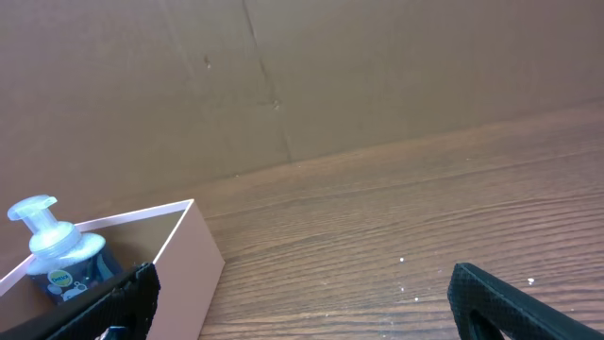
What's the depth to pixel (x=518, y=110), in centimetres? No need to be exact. 57 centimetres or so.
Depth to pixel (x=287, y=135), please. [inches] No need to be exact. 25 inches or so.
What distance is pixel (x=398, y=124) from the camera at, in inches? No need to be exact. 24 inches from the camera.
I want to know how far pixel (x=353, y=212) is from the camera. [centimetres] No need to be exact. About 44 centimetres from the camera.
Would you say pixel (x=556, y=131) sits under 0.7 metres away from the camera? yes
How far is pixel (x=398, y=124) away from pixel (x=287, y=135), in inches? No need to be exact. Roughly 9 inches.
